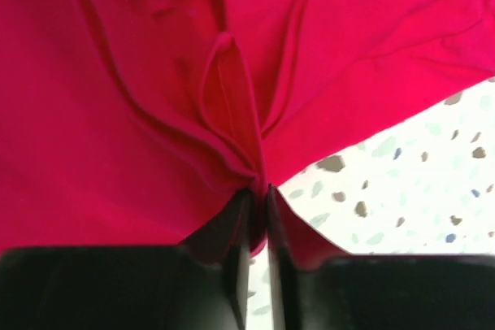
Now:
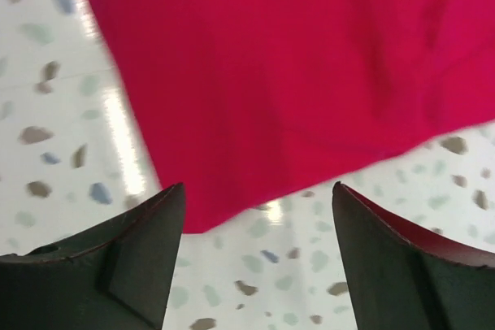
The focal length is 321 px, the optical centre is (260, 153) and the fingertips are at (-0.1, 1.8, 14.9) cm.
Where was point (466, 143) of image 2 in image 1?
[343, 159]
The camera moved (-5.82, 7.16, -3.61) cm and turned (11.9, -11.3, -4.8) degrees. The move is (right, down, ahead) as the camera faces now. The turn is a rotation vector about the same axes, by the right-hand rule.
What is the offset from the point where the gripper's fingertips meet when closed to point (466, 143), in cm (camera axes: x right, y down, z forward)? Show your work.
Same point in image 1: (343, 159)
Lens distortion: small
Without the rotation = (343, 159) rotated by (-11.9, 11.3, 4.8) degrees = (415, 241)
Disparity in y = 241 - 143 = 98 px
Pixels from centre = 241 - 153 = 88 px
Depth = (focal length × move down - pixels from centre × move ahead) / disparity = (321 × 7.16 - 88 × (-3.61)) / 98 = (2298.36 - (-317.68)) / 98 = 2616.04 / 98 = 26.7 cm
Right of the camera ≈ 17.4 cm
Down from the camera ≈ -0.9 cm
From the fingertips = (right, down, depth) - fingertips = (17.4, -0.9, 26.7) - (-0.1, 1.8, 14.9) = (17.5, -2.7, 11.8) cm
Between the fingers? no
